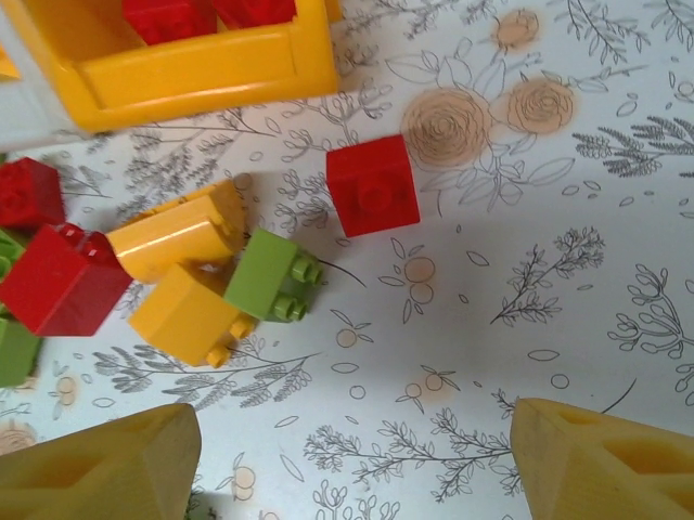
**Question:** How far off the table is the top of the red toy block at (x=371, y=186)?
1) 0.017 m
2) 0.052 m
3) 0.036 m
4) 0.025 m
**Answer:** 3) 0.036 m

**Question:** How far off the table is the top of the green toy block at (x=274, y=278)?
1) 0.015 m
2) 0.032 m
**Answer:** 2) 0.032 m

